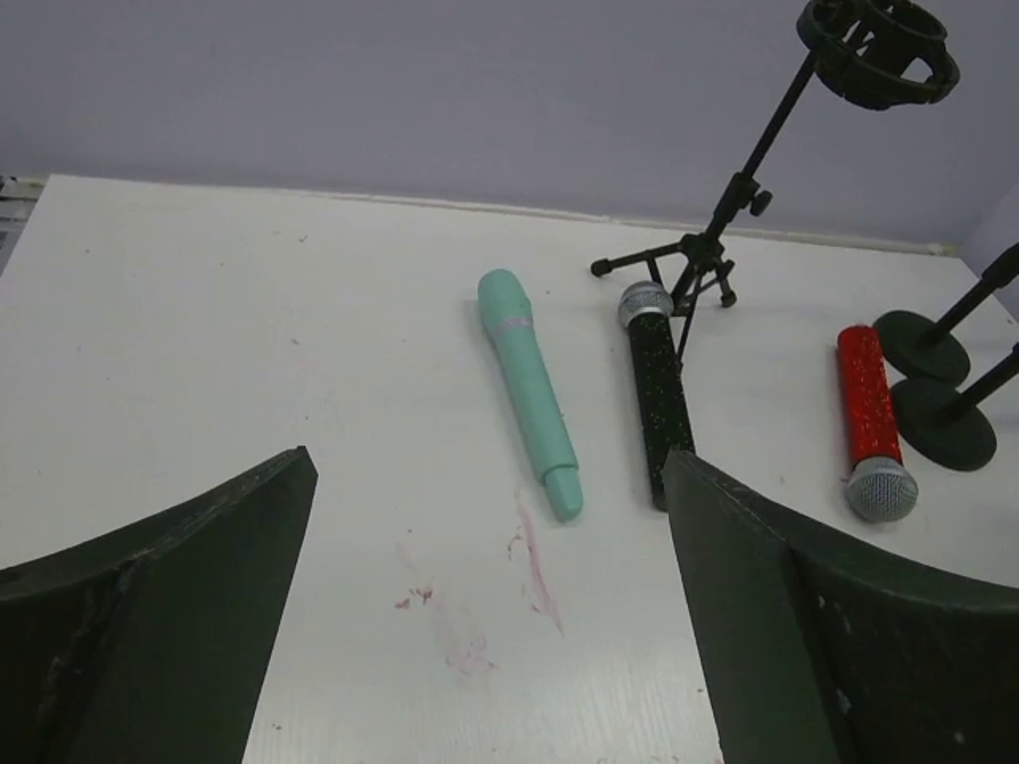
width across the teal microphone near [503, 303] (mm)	32
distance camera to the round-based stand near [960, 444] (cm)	59.8
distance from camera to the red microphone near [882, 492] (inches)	19.7
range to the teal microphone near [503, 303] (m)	0.538
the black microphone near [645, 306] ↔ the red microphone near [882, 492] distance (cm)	25.0
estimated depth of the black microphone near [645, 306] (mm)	575
